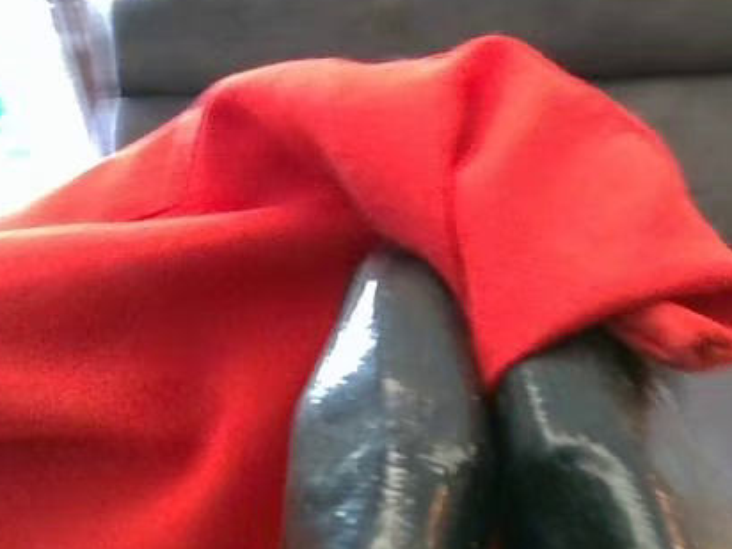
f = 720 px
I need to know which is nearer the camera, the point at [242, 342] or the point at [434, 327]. point at [434, 327]
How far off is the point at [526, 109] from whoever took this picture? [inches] 3
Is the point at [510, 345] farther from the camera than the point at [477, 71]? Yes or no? No.
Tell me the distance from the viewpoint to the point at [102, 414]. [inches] 4
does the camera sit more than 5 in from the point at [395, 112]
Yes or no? No.
